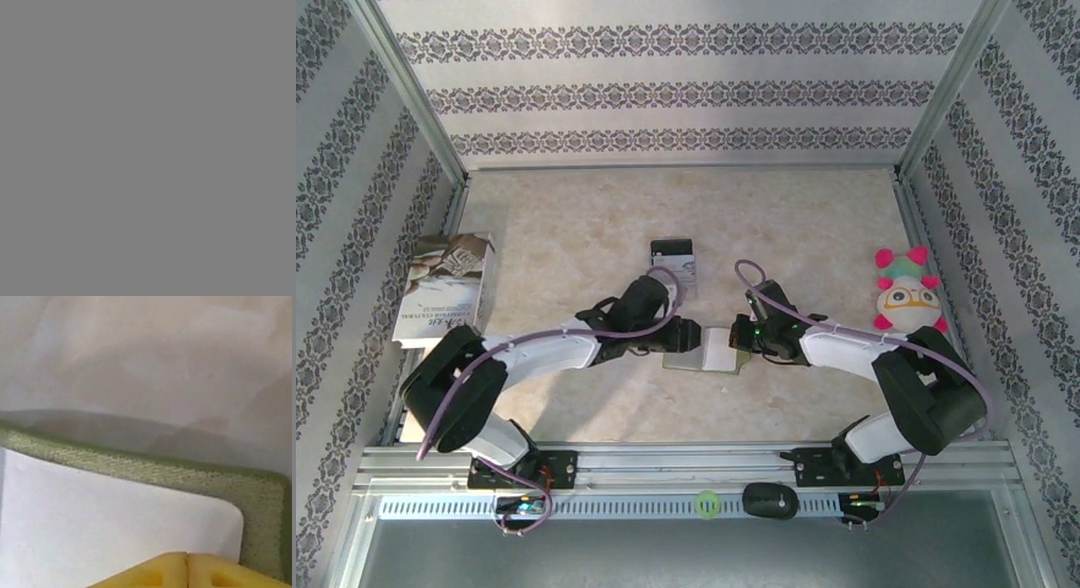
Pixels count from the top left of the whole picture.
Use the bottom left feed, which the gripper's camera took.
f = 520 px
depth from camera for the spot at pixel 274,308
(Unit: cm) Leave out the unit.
9.1
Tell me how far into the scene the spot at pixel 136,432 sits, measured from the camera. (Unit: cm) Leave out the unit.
11.0
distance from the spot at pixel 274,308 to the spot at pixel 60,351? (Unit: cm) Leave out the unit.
5.1
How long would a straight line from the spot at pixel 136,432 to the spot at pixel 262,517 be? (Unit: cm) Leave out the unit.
3.2
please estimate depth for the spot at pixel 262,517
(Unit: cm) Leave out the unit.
9.6
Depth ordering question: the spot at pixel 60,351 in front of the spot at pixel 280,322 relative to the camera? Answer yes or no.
No.
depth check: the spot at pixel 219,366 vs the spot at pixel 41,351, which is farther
spot at pixel 41,351
